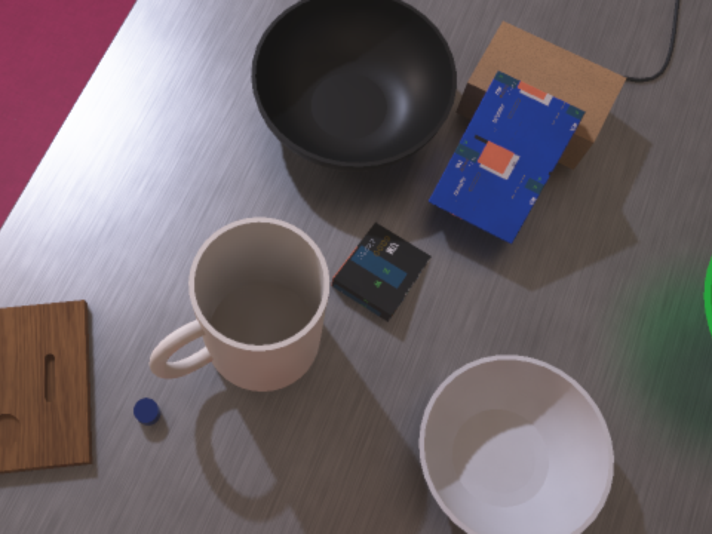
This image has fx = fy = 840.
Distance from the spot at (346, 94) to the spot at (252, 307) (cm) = 18
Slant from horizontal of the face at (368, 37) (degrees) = 44
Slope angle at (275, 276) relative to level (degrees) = 89
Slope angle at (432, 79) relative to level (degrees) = 56
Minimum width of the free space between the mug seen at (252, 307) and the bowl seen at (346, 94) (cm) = 8
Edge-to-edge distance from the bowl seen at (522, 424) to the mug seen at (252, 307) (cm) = 8
